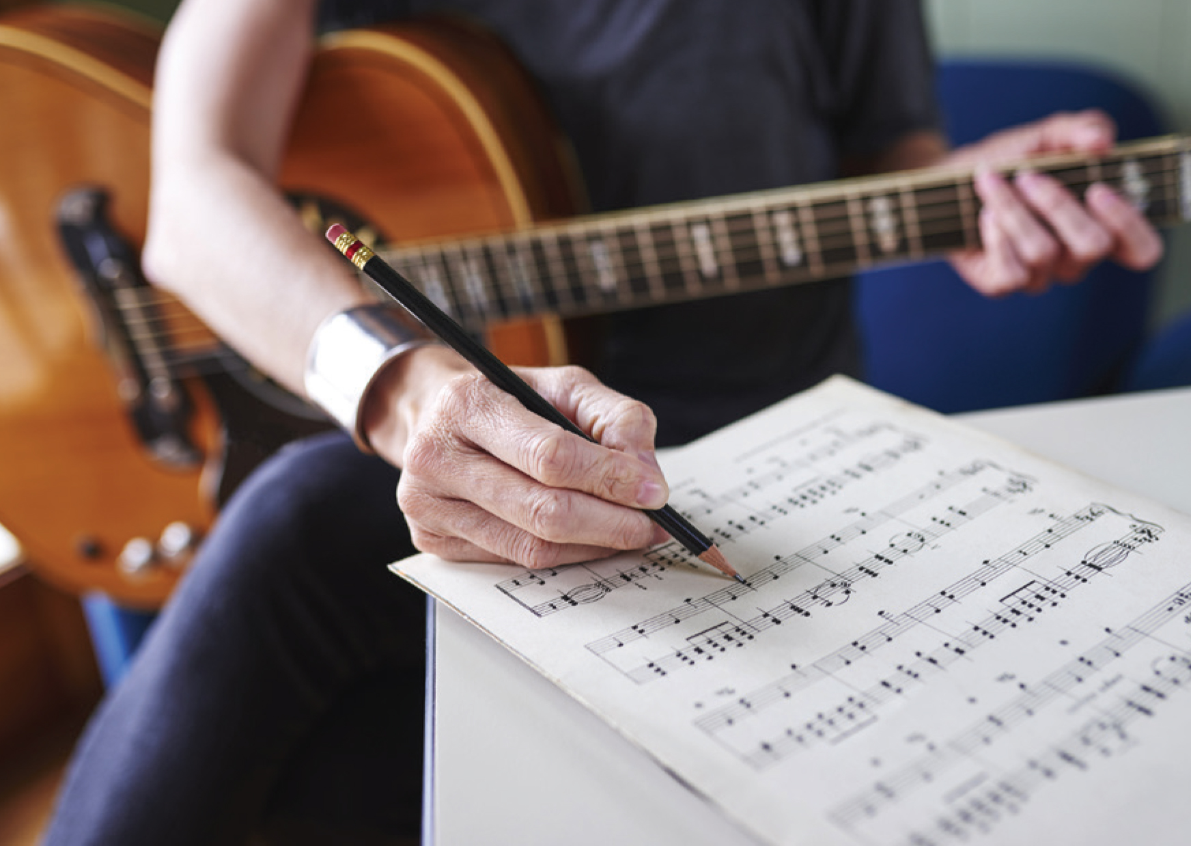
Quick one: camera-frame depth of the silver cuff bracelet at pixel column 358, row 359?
51.2 cm.
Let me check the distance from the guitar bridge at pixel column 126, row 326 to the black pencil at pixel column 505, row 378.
38.5 cm.
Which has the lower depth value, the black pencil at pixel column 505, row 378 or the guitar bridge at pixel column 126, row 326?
The black pencil.
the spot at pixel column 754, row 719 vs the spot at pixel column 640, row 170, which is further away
The spot at pixel column 640, row 170.
